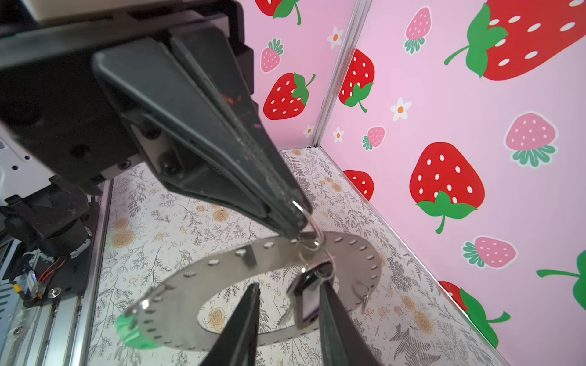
(1) How much distance separates the camera from the spot at pixel 51,13, in centimeters?
Solution: 6.9
(2) How much distance separates the camera from the spot at pixel 381,43, in centimeters?
Solution: 63.7
(3) How much distance separates the camera from the spot at pixel 343,40, in centimeters?
Solution: 71.3
(4) How much distance separates the camera from the spot at pixel 443,115, in centimeters?
Solution: 51.9
(5) How much distance separates the camera from the spot at pixel 380,301, in centimeters?
Solution: 47.0
(6) How much distance separates the camera from the spot at pixel 133,220, in centimeters?
Solution: 47.0
(7) What's the z-distance of the spot at pixel 72,145 from the camera, in centimeters?
Solution: 7.8
